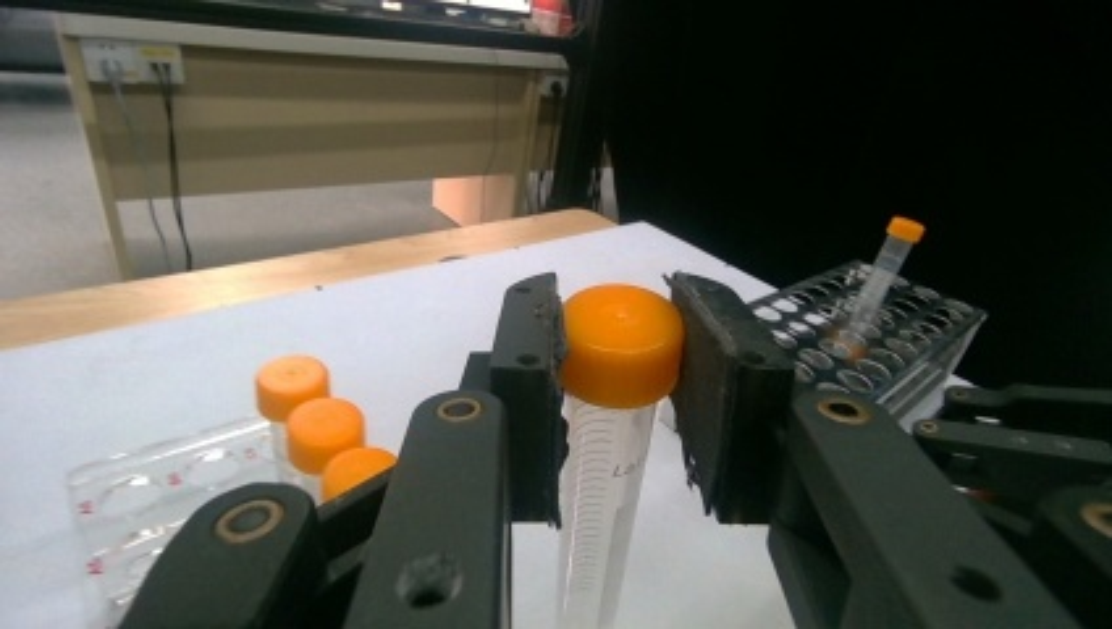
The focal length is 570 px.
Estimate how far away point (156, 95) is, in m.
1.248
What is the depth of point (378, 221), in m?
2.230
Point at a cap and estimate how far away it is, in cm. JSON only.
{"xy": [326, 420], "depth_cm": 15.9}
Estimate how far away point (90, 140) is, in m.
1.228
